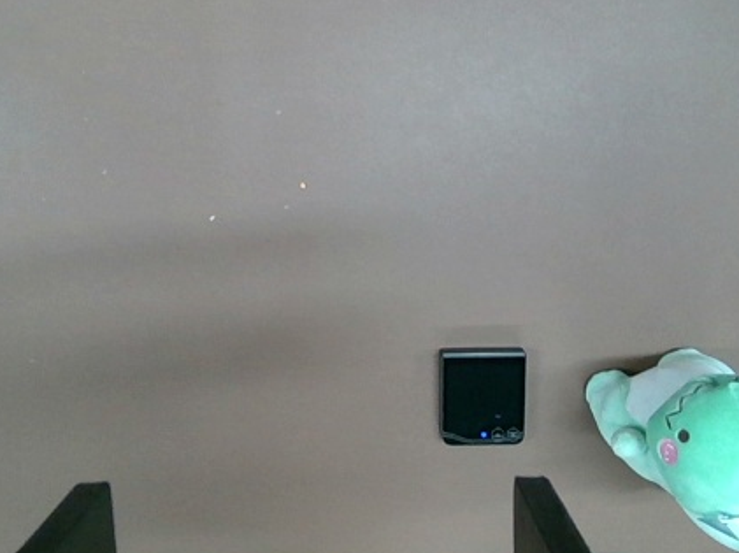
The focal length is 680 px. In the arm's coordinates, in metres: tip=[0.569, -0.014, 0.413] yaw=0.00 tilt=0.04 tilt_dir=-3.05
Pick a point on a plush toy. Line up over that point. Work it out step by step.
Plush toy: pixel (718, 436)
Going straight down, the gripper lands at: (361, 257)
Offset right in the image ≈ 0.222 m
Offset up in the image ≈ -0.091 m
Image right, in the arm's axes = (cos(yaw), sin(yaw)) = (cos(0.00), sin(0.00)) = (1.000, 0.000)
Image up, in the arm's axes = (-sin(yaw), cos(yaw)) = (0.000, 1.000)
Move = offset right × image right + offset up × image up = 0.222 × (1.000, 0.000) + (-0.091) × (0.000, 1.000) = (0.222, -0.091) m
New position = tip + move = (0.569, -0.014) + (0.222, -0.091) = (0.791, -0.105) m
Length of the move = √(0.222² + (-0.091)²) = 0.240 m
Lined up to begin with (within 0.02 m)? 0.240 ≥ 0.02, so no
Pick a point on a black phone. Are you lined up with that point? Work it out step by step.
Black phone: pixel (481, 378)
Going straight down, the gripper lands at: (361, 257)
Offset right in the image ≈ 0.100 m
Offset up in the image ≈ -0.104 m
Image right, in the arm's axes = (cos(yaw), sin(yaw)) = (cos(0.00), sin(0.00)) = (1.000, 0.000)
Image up, in the arm's axes = (-sin(yaw), cos(yaw)) = (0.000, 1.000)
Move = offset right × image right + offset up × image up = 0.100 × (1.000, 0.000) + (-0.104) × (0.000, 1.000) = (0.100, -0.104) m
New position = tip + move = (0.569, -0.014) + (0.100, -0.104) = (0.669, -0.118) m
Length of the move = √(0.100² + (-0.104)²) = 0.144 m
Lined up (within 0.02 m)? 0.144 ≥ 0.02, so no
